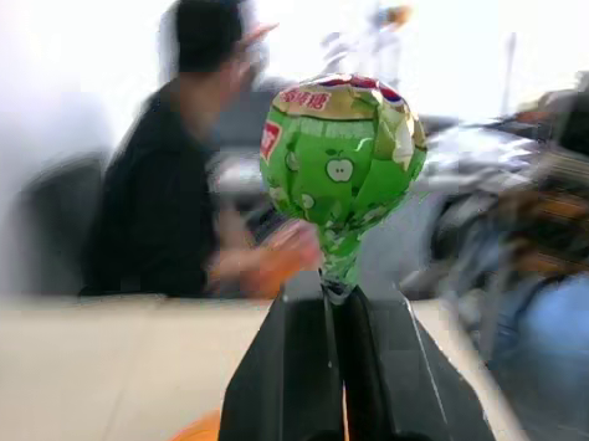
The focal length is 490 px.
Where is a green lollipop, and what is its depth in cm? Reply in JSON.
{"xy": [342, 144], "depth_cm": 8.0}
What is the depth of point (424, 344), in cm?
7.3
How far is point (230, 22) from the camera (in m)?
0.919
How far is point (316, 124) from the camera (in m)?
0.081
